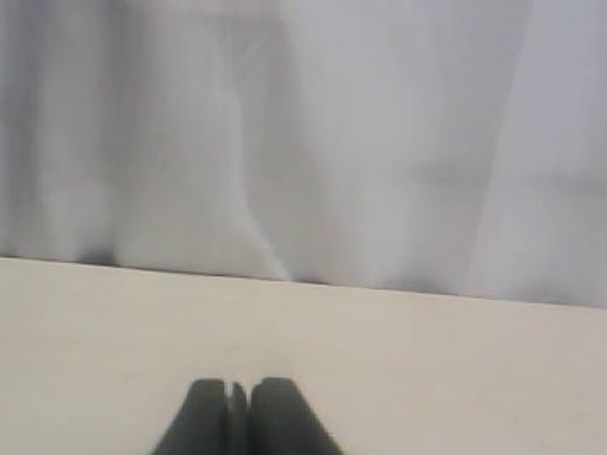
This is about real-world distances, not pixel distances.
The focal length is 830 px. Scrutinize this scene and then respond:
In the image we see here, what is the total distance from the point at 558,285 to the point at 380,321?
0.576 ft

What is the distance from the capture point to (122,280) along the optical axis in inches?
26.77

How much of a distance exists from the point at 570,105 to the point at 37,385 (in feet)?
1.480

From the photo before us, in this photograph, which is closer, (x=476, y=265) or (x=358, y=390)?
(x=358, y=390)

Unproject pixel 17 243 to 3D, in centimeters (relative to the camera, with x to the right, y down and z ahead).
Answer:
(-24.2, 1.3, 69.0)

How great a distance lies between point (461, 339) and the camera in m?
0.648

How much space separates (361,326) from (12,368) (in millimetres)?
264

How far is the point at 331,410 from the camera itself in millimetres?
533

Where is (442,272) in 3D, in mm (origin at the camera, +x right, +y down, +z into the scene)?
(119, 39, 719)

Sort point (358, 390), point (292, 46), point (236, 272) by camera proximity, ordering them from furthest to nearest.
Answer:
1. point (236, 272)
2. point (292, 46)
3. point (358, 390)

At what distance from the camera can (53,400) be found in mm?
506

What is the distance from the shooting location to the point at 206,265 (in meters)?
0.705

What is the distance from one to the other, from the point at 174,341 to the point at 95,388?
0.274 ft

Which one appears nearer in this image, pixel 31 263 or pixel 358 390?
pixel 358 390

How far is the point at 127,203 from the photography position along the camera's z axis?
679mm

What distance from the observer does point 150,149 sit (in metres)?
0.661

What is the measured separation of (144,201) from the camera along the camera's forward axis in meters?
0.679

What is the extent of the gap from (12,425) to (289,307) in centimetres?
25.1

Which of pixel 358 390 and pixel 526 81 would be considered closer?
pixel 358 390

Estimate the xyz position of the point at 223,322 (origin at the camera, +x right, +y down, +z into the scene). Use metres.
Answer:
(-0.061, 0.073, 0.627)

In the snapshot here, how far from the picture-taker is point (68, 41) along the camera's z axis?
62.3 centimetres

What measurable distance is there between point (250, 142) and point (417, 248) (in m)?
0.170

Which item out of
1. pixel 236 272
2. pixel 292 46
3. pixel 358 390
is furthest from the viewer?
pixel 236 272
